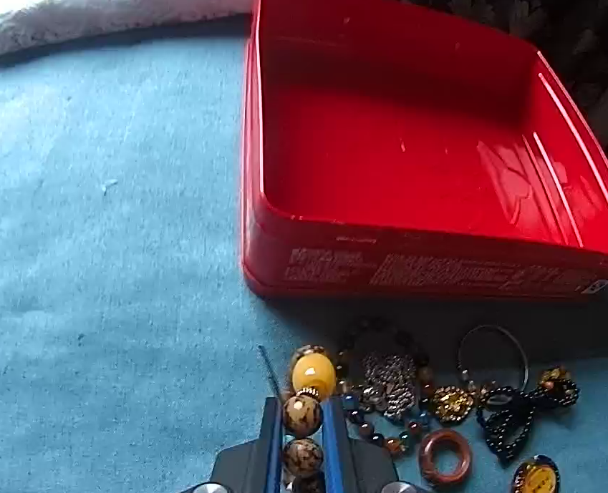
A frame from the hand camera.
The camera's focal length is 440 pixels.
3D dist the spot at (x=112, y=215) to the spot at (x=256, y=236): 4in.
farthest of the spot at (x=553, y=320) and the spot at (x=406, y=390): The spot at (x=553, y=320).
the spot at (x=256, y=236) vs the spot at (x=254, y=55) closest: The spot at (x=256, y=236).
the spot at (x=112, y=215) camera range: 9in.
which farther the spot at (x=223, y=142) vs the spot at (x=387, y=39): The spot at (x=387, y=39).
